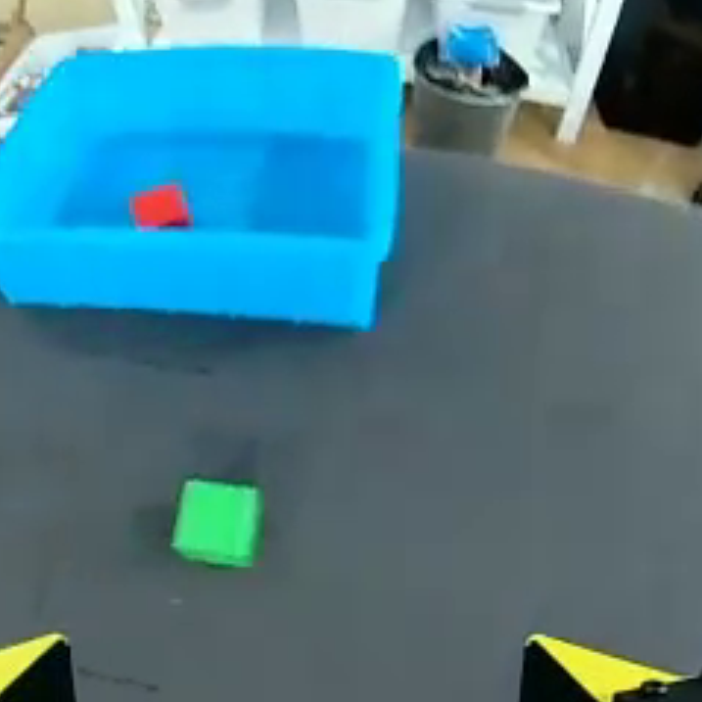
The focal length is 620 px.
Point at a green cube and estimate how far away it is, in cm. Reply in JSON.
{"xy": [215, 521], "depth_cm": 25.5}
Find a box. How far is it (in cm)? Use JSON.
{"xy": [168, 280], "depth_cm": 29.9}
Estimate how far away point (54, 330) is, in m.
0.33
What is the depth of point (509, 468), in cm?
29.3
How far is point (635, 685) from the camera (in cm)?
8.2
